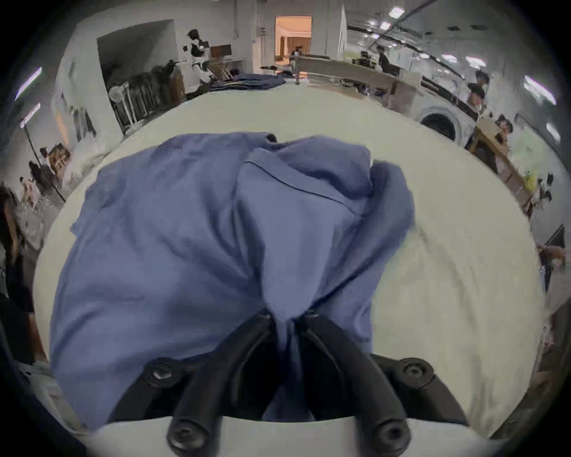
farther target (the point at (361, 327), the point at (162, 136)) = The point at (162, 136).
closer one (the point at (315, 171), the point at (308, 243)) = The point at (308, 243).
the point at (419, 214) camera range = 7.4 in.
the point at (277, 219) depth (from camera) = 5.6 in.
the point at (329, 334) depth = 3.7 in.
